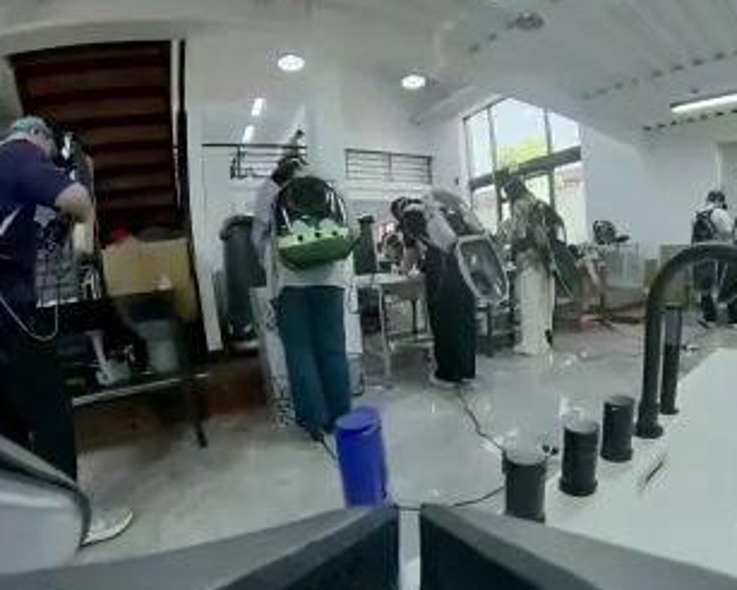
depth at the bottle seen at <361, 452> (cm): 21
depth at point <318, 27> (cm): 252
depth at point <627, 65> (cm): 298
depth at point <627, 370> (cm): 220
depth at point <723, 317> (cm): 308
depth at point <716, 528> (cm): 25
